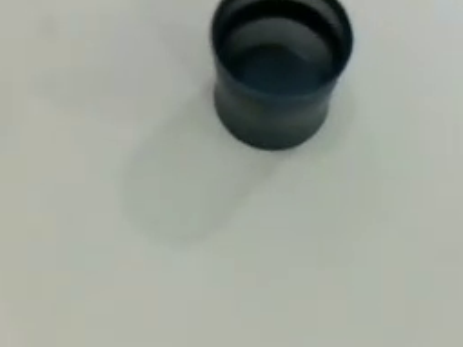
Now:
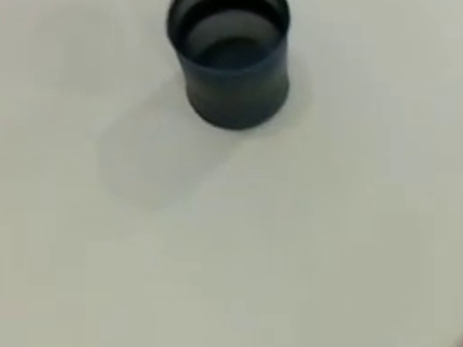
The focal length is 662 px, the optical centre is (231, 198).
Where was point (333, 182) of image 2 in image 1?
[381, 203]
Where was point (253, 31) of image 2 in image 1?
[290, 40]
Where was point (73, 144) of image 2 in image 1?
[89, 171]
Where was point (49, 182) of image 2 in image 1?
[65, 216]
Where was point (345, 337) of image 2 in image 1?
out of view
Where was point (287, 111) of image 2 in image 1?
[329, 129]
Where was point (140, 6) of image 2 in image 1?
[152, 9]
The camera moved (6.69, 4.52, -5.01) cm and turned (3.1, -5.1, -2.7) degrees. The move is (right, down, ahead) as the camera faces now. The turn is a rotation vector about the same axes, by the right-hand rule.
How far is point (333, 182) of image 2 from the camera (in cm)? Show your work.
Same point in image 1: (381, 203)
Lens distortion: small
Without the rotation = (381, 203) rotated by (-3.1, 5.1, 2.7) degrees = (444, 248)
Disparity in x = 444 - 333 = 111 px
Pixels from centre = 444 - 231 = 213 px
Depth = (focal length * move right - pixels from centre * move ahead) / disparity = (662 * 6.69 - 213 * (-5.01)) / 111 = (4428.78 - (-1067.13)) / 111 = 5495.91 / 111 = 49.5 cm
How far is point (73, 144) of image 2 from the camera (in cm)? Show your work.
Same point in image 1: (89, 171)
Lens distortion: small
Without the rotation = (89, 171) rotated by (-3.1, 5.1, 2.7) degrees = (150, 202)
Disparity in x = 150 - 73 = 77 px
Pixels from centre = 150 - 231 = -81 px
Depth = (focal length * move right - pixels from centre * move ahead) / disparity = (662 * 6.69 - (-81) * (-5.01)) / 77 = (4428.78 - 405.81) / 77 = 4022.97 / 77 = 52.2 cm
